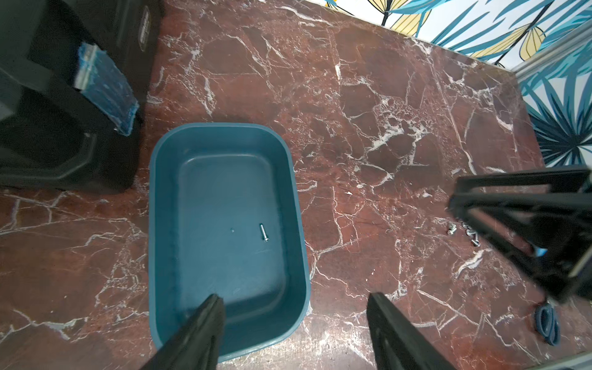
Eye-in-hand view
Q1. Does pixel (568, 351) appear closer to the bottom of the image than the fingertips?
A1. yes

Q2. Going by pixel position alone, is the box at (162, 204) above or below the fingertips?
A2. above

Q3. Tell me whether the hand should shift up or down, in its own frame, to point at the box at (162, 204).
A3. down

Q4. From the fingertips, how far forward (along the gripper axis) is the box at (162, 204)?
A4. 0.142m

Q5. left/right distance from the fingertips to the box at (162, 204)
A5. left by 0.154m

